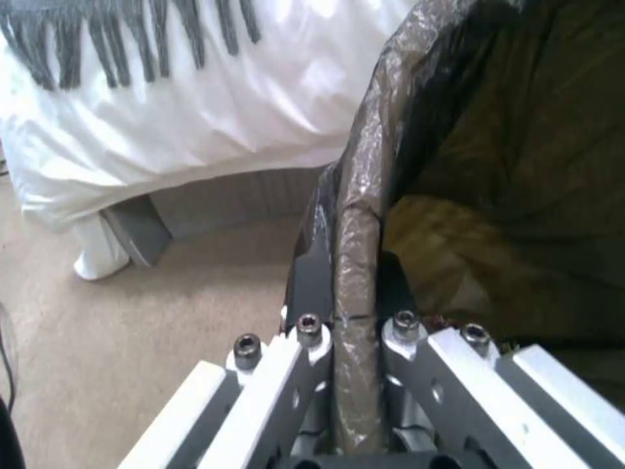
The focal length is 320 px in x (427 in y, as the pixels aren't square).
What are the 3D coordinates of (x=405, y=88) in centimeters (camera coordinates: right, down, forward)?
(3.5, -4.2, 12.0)

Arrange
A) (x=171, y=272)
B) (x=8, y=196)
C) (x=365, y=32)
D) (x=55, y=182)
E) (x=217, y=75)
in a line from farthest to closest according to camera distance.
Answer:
(x=8, y=196)
(x=171, y=272)
(x=55, y=182)
(x=217, y=75)
(x=365, y=32)

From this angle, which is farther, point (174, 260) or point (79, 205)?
point (174, 260)

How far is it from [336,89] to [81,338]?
0.749 metres

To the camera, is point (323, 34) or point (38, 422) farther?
point (38, 422)

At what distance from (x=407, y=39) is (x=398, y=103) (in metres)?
0.023

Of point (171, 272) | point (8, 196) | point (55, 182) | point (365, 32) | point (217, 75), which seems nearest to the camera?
point (365, 32)

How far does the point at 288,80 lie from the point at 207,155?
18.7 cm

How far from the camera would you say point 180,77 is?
48.0 centimetres

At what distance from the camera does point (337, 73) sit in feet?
1.411

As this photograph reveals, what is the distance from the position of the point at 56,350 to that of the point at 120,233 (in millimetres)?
253

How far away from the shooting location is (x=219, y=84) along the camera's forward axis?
18.66 inches

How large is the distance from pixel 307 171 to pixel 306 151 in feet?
0.769

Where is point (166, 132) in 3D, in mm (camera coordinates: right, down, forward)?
(-247, -133, 535)

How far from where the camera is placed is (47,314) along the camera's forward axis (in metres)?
0.821

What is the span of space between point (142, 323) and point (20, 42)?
46.1 cm

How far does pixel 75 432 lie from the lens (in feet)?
2.053

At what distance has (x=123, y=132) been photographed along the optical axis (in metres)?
0.550

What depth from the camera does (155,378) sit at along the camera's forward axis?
659 millimetres

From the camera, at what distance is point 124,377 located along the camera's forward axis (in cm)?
67.3

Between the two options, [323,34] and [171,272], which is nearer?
[323,34]

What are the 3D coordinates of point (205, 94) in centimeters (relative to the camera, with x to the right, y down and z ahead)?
(-16.5, -16.5, 48.6)

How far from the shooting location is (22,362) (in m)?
0.750
